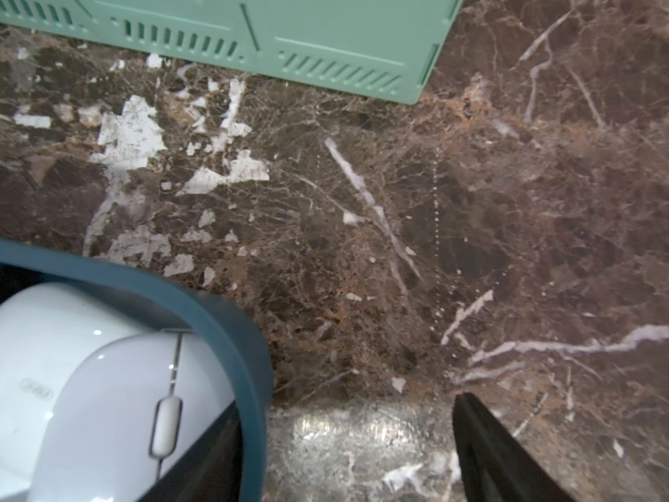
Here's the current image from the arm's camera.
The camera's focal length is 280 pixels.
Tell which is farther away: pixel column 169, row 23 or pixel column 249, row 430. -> I'd go with pixel column 169, row 23.
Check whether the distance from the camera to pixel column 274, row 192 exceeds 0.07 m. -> yep
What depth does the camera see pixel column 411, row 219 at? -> The depth is 0.149 m.
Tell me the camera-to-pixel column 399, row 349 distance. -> 0.144 m from the camera.
